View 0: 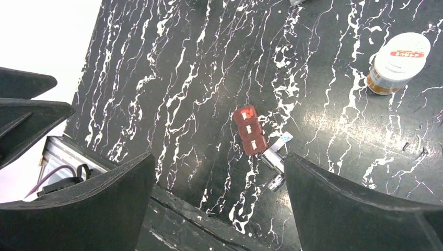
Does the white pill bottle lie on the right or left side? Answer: Right.
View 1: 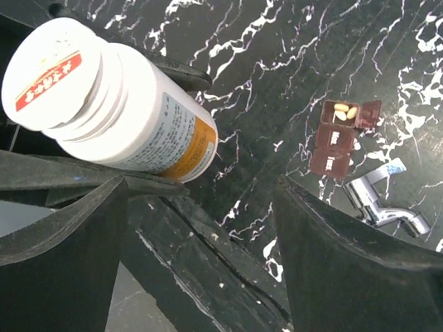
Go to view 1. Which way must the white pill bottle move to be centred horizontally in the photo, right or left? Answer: Right.
